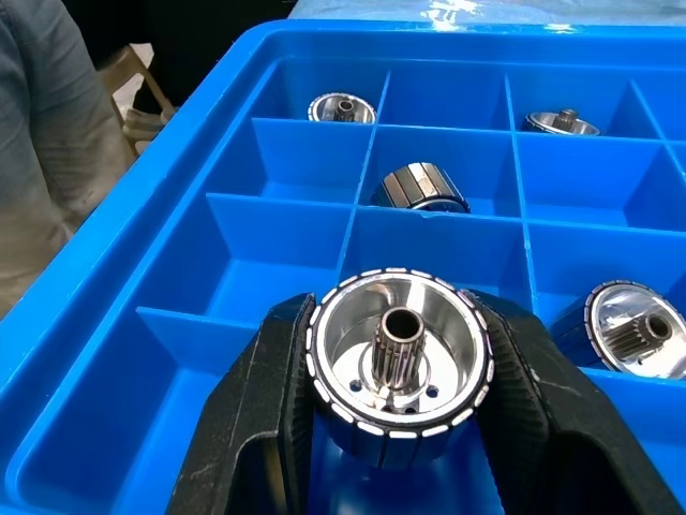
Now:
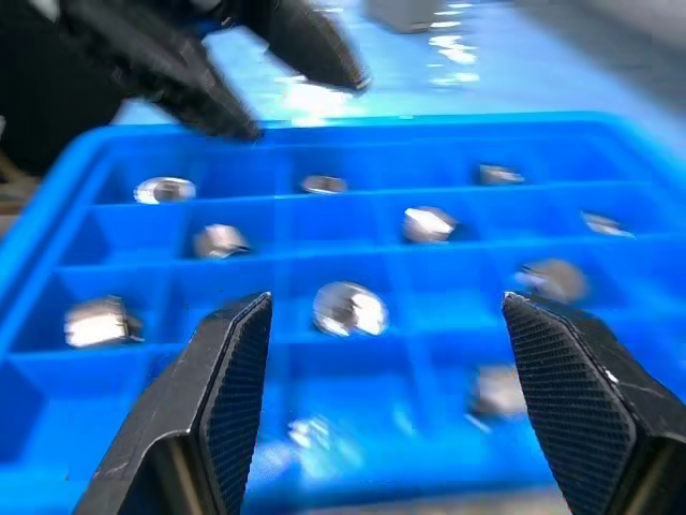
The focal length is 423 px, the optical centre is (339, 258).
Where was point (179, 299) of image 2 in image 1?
[356, 261]
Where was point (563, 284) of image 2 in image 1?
out of view
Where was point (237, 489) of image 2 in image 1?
on the gripper
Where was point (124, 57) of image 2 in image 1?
out of view
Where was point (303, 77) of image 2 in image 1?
out of view
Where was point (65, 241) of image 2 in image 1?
[219, 160]
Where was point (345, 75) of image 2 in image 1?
out of view
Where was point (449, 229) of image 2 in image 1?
out of view
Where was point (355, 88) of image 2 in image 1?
out of view
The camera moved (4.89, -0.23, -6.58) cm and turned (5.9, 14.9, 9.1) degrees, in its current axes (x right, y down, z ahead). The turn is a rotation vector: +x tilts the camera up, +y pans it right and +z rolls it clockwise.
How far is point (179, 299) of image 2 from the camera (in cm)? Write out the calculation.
Match in image 1: (356, 261)
Lens distortion: small
Corrected for the turn = (356, 261) rotated by (-5.9, -14.9, -9.1) degrees = (248, 312)
Parallax in x = 248 - 179 = 69 px
Pixels from centre = 248 - 339 = -91 px
Depth = (focal length * move right - pixels from centre * move ahead) / parallax = (423 * 4.89 - (-91) * (-6.58)) / 69 = (2068.47 - 598.78) / 69 = 1469.69 / 69 = 21.3 cm
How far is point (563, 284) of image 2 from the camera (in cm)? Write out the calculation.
Match in image 1: out of view, so can't triangulate
Depth by eye ≈ 20.7 cm
